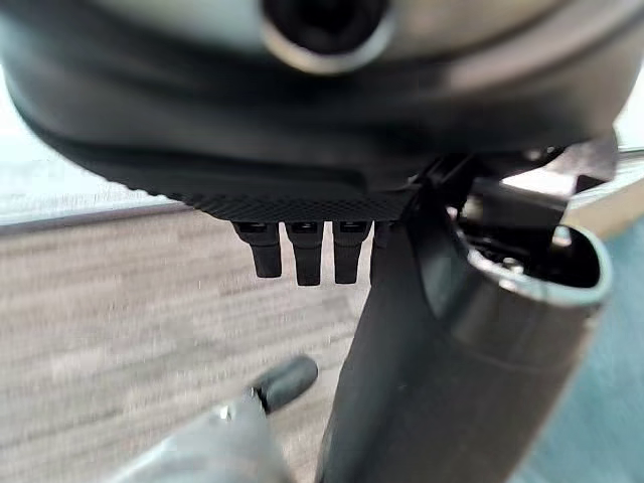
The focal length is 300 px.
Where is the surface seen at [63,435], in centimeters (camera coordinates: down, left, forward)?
(29.1, 43.6, 48.0)

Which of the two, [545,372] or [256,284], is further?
[256,284]

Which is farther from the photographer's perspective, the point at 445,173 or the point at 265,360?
the point at 265,360

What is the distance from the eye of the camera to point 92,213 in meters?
0.544

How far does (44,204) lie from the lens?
524 millimetres

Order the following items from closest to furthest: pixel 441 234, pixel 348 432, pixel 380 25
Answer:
pixel 380 25 → pixel 441 234 → pixel 348 432

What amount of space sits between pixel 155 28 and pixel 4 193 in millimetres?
711

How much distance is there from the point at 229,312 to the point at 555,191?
578 mm

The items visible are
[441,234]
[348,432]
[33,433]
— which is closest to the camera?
[441,234]

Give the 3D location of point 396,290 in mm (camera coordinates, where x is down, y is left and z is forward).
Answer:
(9, -14, 73)

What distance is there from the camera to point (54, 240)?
52.6 centimetres

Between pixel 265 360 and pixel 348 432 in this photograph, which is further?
pixel 265 360

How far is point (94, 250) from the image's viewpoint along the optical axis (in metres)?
0.538

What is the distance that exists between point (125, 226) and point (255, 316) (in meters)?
0.285

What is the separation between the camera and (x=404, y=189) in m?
0.074

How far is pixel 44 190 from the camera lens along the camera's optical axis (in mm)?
523

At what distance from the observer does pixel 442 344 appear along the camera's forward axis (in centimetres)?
6.3

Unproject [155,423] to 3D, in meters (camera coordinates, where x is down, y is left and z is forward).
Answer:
(0.285, 0.304, 0.512)

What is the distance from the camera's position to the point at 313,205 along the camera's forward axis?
8.5 cm

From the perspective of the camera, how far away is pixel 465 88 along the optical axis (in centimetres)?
4.8

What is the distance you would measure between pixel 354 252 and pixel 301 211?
59 millimetres

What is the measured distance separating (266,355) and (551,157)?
579 millimetres
